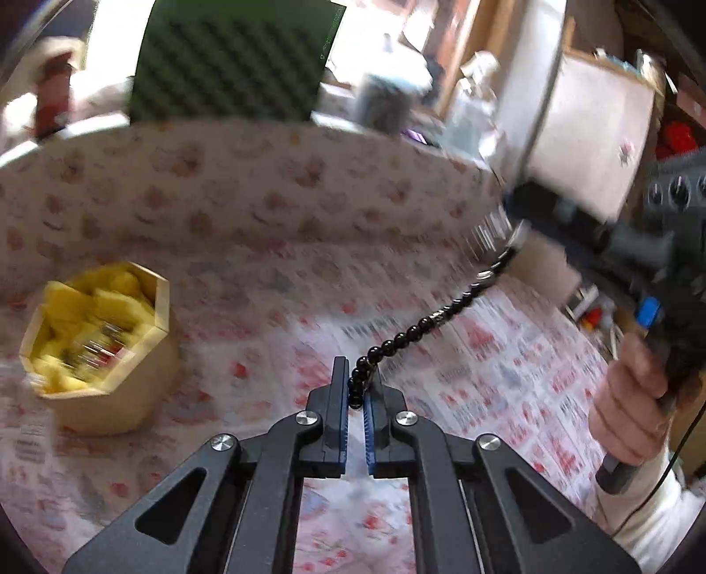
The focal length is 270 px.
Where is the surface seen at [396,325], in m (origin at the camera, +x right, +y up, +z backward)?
(0.041, -0.027, -0.240)

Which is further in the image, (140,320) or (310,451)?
(140,320)

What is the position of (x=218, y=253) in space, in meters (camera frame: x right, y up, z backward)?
(-0.133, 0.042, -0.246)

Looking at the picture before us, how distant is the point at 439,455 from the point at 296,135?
0.277m

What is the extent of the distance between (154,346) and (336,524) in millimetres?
137

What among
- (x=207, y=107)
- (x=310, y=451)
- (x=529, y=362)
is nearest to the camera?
(x=310, y=451)

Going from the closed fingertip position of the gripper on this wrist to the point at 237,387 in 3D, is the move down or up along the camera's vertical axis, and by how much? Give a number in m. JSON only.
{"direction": "down", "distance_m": 0.024}

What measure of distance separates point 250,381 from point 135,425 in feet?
0.276

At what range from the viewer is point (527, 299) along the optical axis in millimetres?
387

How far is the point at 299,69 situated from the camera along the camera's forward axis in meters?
0.167

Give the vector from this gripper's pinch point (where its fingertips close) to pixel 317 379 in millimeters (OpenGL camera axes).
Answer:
(-23, -23, -50)

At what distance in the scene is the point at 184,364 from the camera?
0.153 metres

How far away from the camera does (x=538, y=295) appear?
15.90 inches

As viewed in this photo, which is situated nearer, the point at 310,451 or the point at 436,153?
the point at 310,451

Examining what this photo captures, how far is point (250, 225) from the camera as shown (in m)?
0.282

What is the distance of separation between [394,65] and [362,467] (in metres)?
0.391

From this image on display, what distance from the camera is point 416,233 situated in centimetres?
40.9

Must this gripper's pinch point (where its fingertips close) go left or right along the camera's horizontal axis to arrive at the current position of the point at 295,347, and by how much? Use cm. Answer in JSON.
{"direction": "left", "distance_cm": 4.1}

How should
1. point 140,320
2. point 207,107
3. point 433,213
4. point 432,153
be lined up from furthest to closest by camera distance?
point 433,213, point 432,153, point 207,107, point 140,320

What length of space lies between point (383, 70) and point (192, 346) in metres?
0.347

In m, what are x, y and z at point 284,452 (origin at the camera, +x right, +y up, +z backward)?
(-0.018, -0.043, -0.064)

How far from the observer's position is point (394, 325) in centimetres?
24.0

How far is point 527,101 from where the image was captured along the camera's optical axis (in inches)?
13.42

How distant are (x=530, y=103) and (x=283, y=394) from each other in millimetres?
612

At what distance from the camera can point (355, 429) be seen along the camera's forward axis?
0.159 meters

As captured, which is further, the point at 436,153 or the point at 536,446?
the point at 436,153

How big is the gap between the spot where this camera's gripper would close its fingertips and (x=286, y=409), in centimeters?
6.1
